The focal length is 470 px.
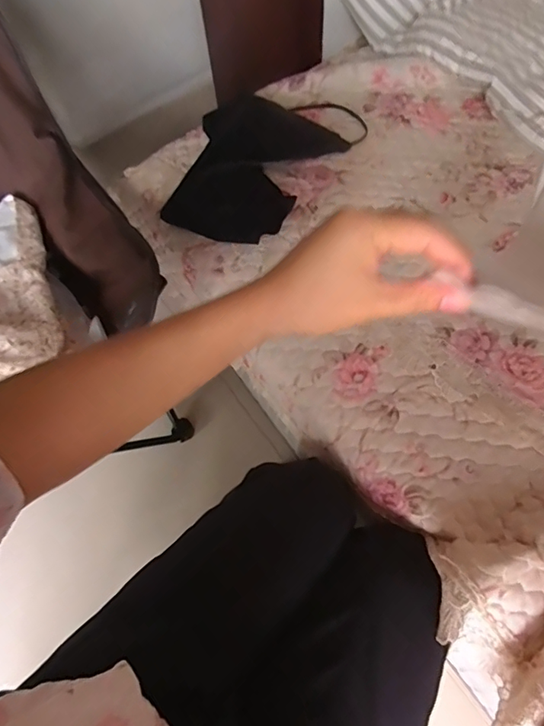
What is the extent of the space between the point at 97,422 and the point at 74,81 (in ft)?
2.946

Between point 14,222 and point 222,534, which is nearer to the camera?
point 222,534

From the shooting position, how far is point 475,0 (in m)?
0.689

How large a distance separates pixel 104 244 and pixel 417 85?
0.507 m

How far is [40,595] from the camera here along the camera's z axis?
67.9 cm

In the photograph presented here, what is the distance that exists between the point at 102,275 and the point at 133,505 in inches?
16.75

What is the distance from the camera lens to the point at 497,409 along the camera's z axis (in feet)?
1.555

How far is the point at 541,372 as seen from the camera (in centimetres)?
49.2

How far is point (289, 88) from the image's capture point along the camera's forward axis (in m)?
0.704

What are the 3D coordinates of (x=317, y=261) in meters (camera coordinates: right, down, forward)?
(0.025, -0.057, 0.265)

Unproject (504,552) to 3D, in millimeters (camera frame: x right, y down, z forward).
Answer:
(197, 160, 400)

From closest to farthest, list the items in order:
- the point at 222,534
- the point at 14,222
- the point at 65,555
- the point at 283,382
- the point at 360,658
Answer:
1. the point at 360,658
2. the point at 222,534
3. the point at 283,382
4. the point at 14,222
5. the point at 65,555

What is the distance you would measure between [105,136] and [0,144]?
1.411ft

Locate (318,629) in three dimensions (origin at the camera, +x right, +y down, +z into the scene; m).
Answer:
(0.041, 0.235, 0.416)

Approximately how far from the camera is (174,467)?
88.3 centimetres

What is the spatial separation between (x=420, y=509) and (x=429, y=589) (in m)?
0.068

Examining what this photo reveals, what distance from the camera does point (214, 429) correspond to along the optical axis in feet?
3.038

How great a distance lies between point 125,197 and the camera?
0.698m

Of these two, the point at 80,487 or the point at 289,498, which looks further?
the point at 80,487

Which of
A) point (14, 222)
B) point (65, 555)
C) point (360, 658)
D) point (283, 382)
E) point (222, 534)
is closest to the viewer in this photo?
point (360, 658)

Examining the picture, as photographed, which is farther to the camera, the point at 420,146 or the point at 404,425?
the point at 420,146

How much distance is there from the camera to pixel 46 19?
799mm

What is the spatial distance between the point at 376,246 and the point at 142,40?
0.928m
